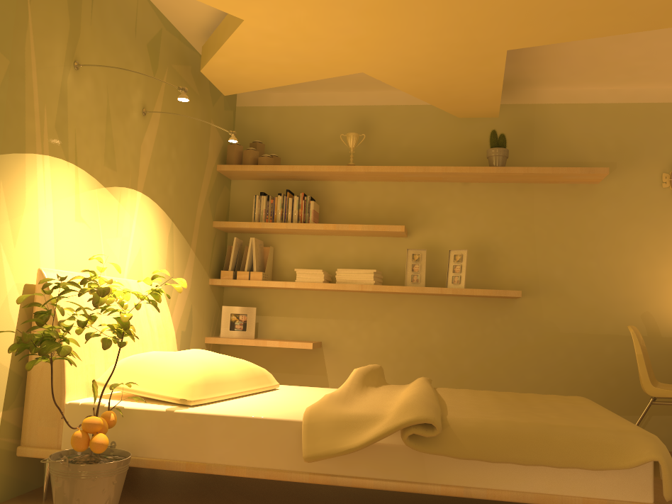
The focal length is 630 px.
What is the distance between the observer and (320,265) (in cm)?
452

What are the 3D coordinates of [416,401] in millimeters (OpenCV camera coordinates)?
(277, 515, 2156)

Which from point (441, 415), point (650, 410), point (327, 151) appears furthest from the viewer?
point (327, 151)

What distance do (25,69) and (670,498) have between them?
8.93 ft

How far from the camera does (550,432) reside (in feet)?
6.74

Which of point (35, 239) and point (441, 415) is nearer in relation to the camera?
point (441, 415)

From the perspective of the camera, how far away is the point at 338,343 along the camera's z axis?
443cm

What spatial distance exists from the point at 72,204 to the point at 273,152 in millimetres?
2096

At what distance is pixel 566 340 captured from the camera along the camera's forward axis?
13.7ft

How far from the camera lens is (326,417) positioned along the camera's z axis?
7.17 feet

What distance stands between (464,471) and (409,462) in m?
0.19

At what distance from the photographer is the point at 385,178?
173 inches

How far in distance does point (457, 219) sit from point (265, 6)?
2099 millimetres

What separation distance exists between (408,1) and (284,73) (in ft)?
3.60

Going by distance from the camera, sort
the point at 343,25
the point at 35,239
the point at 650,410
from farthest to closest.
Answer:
the point at 650,410 > the point at 343,25 > the point at 35,239

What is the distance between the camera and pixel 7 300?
7.82 ft

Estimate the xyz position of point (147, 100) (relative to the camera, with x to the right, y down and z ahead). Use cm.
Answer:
(-101, -82, 341)

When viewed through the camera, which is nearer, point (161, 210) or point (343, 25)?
point (343, 25)

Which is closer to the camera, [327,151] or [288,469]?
[288,469]

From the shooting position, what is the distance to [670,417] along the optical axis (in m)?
4.00

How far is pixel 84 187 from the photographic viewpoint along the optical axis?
9.37ft

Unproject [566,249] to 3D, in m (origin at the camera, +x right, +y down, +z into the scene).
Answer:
(1.56, -0.01, 4.23)

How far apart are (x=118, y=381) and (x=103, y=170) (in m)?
1.05
